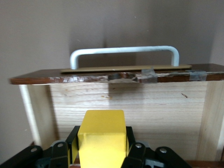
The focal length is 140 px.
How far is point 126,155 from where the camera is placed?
136mm

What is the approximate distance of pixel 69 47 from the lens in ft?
1.17

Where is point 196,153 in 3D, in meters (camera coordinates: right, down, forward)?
(0.180, 0.150, 0.290)

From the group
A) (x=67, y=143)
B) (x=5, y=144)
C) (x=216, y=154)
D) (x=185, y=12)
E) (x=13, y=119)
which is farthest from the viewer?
(x=5, y=144)

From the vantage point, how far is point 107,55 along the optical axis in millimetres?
356

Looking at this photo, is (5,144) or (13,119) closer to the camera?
(13,119)

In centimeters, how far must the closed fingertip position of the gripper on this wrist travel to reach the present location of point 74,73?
9.7

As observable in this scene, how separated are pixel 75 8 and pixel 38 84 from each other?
0.22 m

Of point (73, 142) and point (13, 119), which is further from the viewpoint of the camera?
point (13, 119)

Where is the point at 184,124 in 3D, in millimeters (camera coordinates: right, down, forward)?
(145, 80, 271)

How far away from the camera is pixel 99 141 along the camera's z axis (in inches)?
5.17

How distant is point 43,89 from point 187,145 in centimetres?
31.6

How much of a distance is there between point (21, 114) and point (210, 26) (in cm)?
59.4

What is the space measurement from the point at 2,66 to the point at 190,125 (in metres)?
0.51

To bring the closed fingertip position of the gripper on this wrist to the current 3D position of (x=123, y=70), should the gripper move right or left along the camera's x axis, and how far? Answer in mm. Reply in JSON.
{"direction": "right", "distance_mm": 27}

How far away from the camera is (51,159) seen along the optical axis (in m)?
0.10

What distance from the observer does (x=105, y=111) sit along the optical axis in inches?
6.78

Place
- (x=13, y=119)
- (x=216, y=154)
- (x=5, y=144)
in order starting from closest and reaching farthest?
(x=216, y=154), (x=13, y=119), (x=5, y=144)

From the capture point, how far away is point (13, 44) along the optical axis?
1.192 feet

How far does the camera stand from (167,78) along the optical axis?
0.582 ft

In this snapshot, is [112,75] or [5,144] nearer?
[112,75]

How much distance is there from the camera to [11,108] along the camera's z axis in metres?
0.43

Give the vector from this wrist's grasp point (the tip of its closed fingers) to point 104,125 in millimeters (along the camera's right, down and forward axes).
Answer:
(2, -16, -20)

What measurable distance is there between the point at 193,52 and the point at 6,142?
0.67 meters

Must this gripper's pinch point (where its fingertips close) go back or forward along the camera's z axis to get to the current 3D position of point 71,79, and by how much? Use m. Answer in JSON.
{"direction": "forward", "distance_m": 0.026}

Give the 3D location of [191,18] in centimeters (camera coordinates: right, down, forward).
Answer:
(18.3, -15.5, 31.3)

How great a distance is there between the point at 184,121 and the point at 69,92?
0.24m
